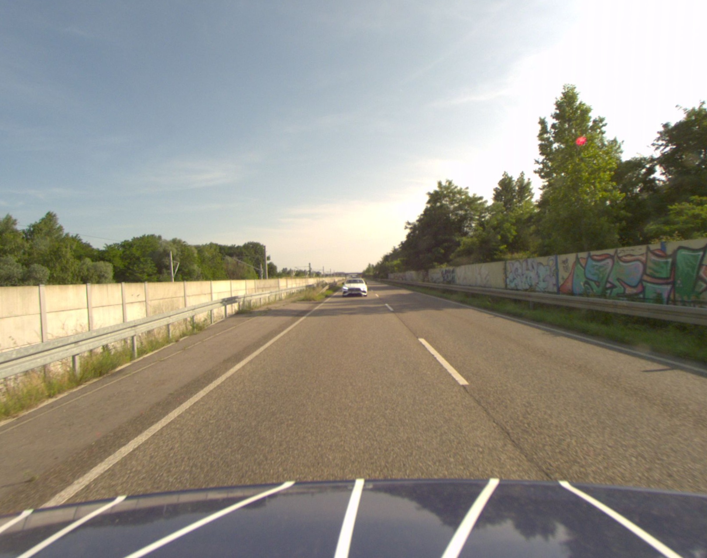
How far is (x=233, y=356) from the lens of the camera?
8599 millimetres

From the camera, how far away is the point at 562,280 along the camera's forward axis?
1644 centimetres

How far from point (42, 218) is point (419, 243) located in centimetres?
6792

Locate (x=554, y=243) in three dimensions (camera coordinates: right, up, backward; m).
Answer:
(12.37, 2.21, -24.17)

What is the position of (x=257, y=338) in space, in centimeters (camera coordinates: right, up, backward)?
(-264, -166, -1102)

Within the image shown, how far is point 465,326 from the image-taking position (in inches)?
483

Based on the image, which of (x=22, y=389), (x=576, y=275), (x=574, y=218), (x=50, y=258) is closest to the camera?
(x=22, y=389)

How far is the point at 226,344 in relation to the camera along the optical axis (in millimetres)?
10060

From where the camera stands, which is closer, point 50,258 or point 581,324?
point 581,324

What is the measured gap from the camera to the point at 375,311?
1753 centimetres

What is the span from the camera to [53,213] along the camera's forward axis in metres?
72.4

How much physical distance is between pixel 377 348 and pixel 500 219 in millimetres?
46343

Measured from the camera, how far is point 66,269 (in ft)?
212

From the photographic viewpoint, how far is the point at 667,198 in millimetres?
27399

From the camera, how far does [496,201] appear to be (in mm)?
48569

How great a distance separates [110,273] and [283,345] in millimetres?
72689

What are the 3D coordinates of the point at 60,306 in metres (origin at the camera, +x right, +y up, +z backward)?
(-11.16, -1.04, -15.39)

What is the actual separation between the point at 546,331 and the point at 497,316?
362 cm

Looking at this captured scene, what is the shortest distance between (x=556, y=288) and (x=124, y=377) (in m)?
16.3

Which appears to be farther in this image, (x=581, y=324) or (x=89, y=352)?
(x=581, y=324)

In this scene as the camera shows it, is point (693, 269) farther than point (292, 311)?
No

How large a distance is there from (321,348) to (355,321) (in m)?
5.54

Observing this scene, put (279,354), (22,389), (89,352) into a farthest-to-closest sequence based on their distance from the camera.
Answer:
1. (279,354)
2. (89,352)
3. (22,389)
